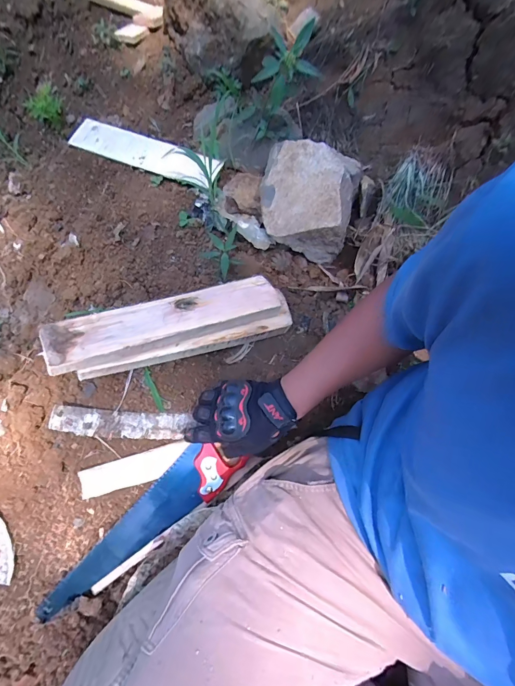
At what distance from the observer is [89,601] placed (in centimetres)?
54.8

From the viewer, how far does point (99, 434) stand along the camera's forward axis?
53.6 centimetres

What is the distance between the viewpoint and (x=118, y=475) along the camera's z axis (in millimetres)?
563

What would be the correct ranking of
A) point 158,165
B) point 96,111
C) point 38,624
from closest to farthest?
point 38,624 < point 158,165 < point 96,111

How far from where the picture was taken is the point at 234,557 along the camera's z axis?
1.285 feet

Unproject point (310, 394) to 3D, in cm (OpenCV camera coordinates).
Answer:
(7.6, 7.5, 48.8)

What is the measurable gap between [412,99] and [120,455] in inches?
37.77

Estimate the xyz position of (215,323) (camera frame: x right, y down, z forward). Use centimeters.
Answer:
(-7.0, -3.2, 57.1)

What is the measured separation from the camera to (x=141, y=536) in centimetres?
56.3

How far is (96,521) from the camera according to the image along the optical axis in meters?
0.58

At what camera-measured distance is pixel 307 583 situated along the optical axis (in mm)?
376

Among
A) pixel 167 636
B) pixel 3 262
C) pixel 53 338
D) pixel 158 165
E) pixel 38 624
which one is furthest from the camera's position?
pixel 158 165

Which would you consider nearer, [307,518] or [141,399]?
[307,518]

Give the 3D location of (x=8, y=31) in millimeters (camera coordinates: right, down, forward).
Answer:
(-715, -895, 981)

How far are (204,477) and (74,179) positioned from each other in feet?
2.32

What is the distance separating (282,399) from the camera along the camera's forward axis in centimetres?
47.0

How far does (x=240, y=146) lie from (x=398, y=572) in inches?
31.85

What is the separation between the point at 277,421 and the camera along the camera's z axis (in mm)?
470

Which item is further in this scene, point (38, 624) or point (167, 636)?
point (38, 624)

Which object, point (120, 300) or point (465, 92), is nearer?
point (120, 300)

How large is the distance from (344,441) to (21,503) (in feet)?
1.79

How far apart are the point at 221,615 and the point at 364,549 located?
0.17 m

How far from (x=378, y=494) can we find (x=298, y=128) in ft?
2.82
